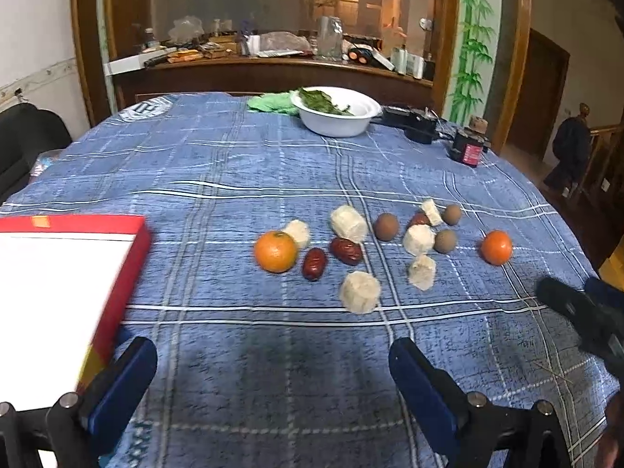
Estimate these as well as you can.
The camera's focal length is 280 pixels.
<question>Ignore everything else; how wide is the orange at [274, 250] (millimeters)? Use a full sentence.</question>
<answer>The physical width of the orange at [274, 250] comes out to 32 mm.</answer>
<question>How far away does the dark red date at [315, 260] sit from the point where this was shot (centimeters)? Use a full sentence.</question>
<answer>Along the camera's viewing axis, the dark red date at [315, 260] is 20.5 cm out.</answer>
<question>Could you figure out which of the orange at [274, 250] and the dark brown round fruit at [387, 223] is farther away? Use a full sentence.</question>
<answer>Of the two, the orange at [274, 250] and the dark brown round fruit at [387, 223], the farther is the dark brown round fruit.</answer>
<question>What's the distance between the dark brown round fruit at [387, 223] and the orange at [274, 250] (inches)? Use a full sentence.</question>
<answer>Measured point to point, the dark brown round fruit at [387, 223] and the orange at [274, 250] are 4.3 in apart.</answer>
